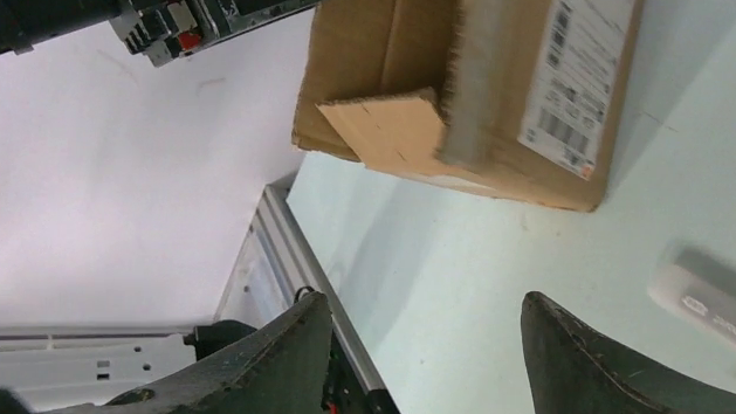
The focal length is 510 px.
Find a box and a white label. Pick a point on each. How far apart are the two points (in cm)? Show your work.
Box: pixel (461, 94), depth ≈ 21.7 cm
White label: pixel (569, 99), depth ≈ 26.8 cm
Offset across the image ≈ 6.2 cm
Depth offset = 26.8 - 21.7 = 5.1 cm
Total distance = √(offset across the image² + depth offset²) = √(6.2² + 5.1²) = 8.0 cm
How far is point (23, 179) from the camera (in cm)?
56.4
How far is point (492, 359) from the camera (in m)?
0.373
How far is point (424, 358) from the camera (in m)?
0.430
